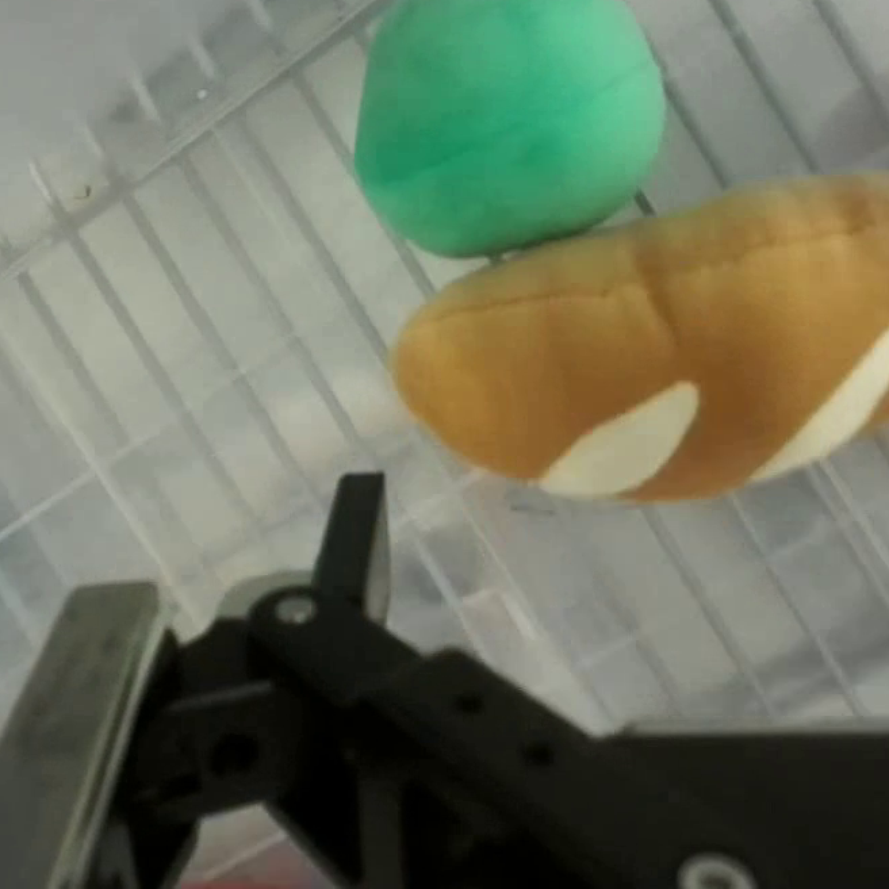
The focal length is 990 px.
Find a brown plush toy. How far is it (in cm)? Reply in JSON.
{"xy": [720, 333], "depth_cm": 19.7}
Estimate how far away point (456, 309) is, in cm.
21.5
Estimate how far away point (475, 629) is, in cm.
28.7
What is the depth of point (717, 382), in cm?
20.0
